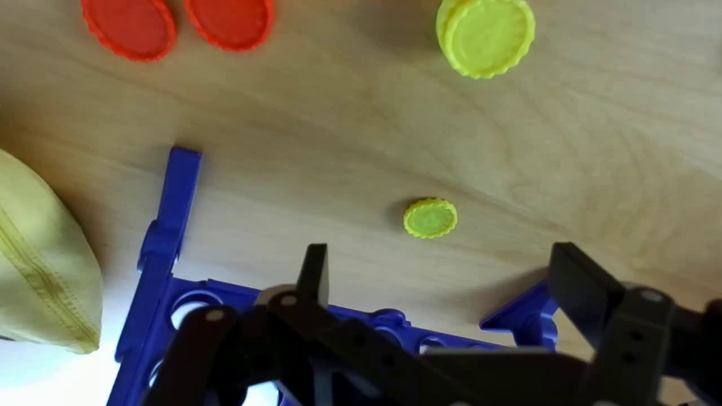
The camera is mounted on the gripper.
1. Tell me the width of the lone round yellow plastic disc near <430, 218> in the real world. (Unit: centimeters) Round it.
3
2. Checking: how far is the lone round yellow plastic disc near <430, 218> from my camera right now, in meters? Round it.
0.25
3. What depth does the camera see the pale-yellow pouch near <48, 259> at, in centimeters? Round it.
24
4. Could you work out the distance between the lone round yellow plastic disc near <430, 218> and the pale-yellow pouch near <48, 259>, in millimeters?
220
